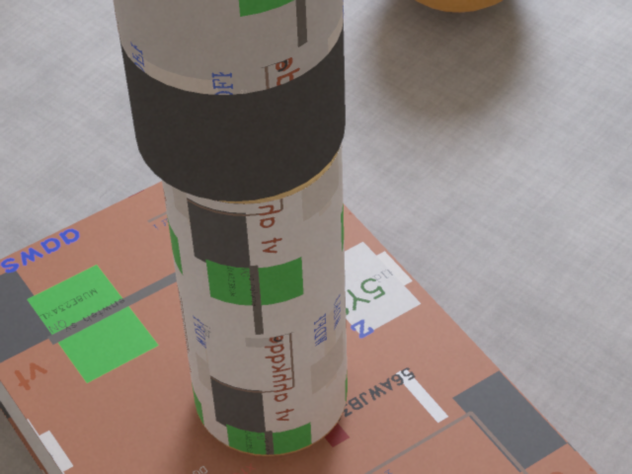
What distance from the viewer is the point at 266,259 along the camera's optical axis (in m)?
0.454

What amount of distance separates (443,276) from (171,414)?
137 mm

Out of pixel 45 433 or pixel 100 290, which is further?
pixel 100 290

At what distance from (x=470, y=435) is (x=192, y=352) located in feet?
0.334

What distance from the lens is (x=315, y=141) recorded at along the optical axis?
42.6 centimetres

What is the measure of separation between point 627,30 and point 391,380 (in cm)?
25.0

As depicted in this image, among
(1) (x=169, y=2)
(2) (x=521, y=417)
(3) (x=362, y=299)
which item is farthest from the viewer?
(3) (x=362, y=299)

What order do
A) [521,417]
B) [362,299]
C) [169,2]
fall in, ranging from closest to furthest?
[169,2] → [521,417] → [362,299]

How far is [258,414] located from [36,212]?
188 mm

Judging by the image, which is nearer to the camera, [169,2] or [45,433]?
[169,2]

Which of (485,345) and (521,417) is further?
(485,345)

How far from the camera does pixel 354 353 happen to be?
0.563 metres

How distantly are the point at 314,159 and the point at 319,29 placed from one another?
0.044 metres

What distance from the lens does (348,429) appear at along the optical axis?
0.541m

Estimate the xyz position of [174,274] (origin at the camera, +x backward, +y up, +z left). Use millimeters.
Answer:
(-590, -14, 53)

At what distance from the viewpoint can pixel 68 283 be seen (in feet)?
1.930

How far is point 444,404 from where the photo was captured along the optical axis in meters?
0.547

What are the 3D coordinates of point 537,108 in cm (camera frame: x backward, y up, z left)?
(-69.0, 5.6, -9.7)

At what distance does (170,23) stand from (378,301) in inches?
8.45

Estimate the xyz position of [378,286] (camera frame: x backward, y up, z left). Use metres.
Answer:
(-0.583, -0.018, -0.023)

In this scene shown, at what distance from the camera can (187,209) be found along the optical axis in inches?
17.64

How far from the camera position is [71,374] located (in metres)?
0.560

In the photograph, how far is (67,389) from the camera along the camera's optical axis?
55.6cm
